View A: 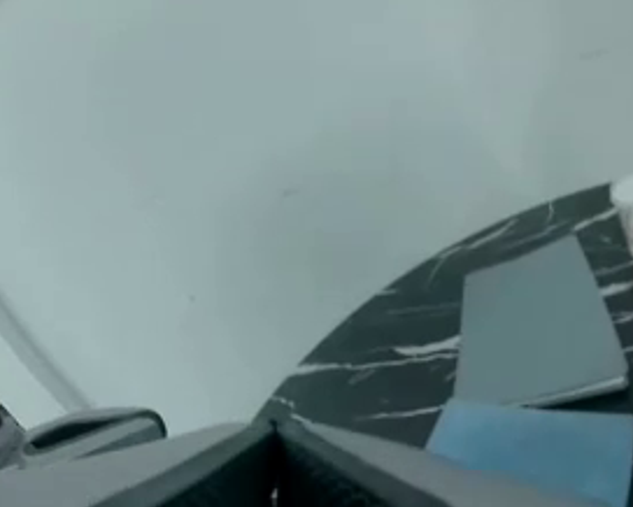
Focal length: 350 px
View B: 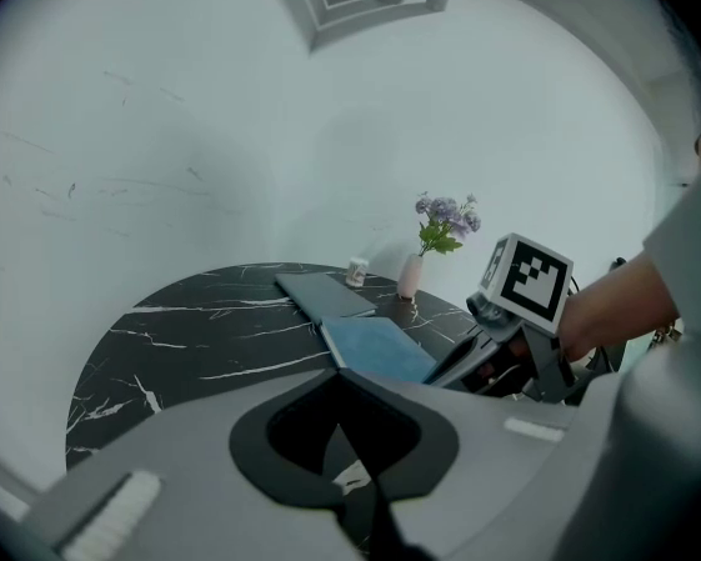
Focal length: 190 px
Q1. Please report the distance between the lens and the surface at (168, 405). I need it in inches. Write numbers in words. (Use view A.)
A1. twenty-three inches

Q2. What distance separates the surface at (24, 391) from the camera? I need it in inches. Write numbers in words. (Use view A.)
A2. nineteen inches

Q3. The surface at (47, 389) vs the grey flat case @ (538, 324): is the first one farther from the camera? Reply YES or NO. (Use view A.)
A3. YES

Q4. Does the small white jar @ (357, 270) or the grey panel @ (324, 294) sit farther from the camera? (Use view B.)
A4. the small white jar

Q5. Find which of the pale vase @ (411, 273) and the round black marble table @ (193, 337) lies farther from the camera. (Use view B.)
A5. the pale vase

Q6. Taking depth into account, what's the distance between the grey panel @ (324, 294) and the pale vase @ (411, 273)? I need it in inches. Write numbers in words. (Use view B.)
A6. ten inches

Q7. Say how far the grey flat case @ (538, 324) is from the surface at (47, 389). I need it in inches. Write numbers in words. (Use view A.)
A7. twenty-nine inches

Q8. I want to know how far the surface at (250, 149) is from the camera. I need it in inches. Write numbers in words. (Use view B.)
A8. seventeen inches

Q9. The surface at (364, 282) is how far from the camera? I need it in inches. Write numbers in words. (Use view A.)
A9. twenty-five inches

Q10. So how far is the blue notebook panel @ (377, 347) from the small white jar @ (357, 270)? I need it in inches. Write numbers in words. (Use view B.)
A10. eleven inches

